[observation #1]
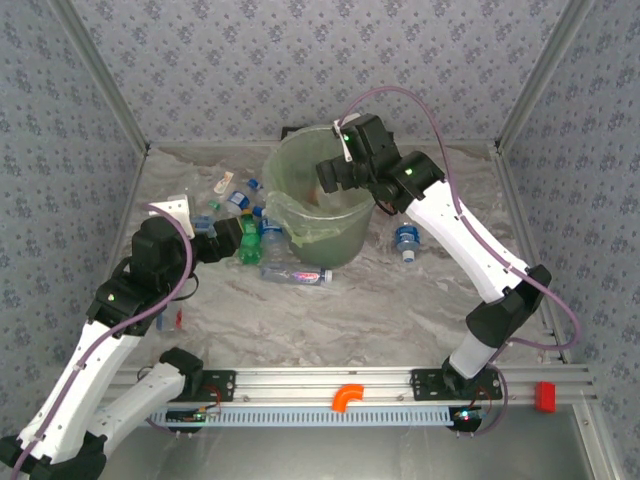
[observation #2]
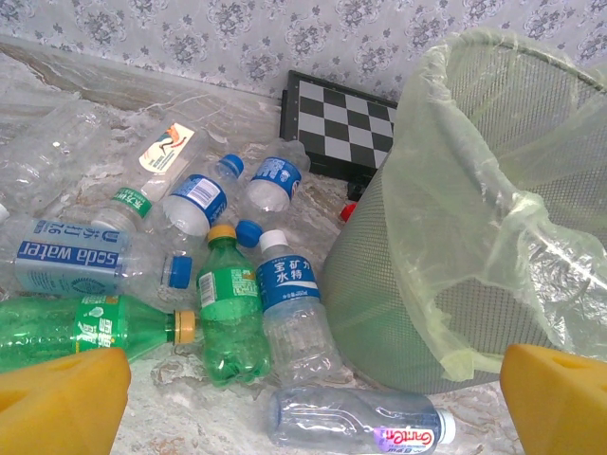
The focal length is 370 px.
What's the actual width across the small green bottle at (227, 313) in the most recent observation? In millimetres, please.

56 mm

